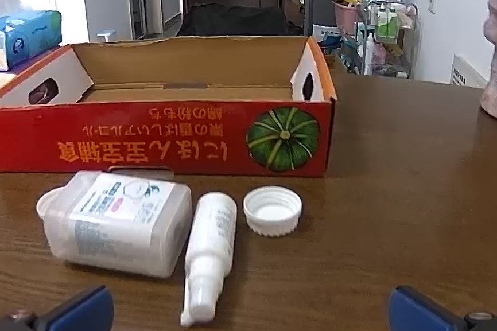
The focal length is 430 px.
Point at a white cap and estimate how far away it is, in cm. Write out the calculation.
Location: (272, 210)
Edges: (244, 211), (301, 211)
Apparent size = 301 - 244 = 57 px
Physical size: about 4.0 cm
Depth = focal length * physical size / apparent size = 430 * 4.0 / 57 = 30.2 cm
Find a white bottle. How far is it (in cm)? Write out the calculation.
Location: (209, 256)
Edges: (186, 258), (231, 263)
Apparent size = sqrt((231 - 186)^2 + (263 - 258)^2) = 45 px
Physical size: about 2.7 cm
Depth = focal length * physical size / apparent size = 430 * 2.7 / 45 = 25.8 cm
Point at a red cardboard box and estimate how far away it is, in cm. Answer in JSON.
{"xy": [221, 106], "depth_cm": 32.9}
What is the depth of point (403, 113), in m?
0.491
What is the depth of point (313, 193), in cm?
34.7
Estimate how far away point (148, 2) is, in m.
3.681
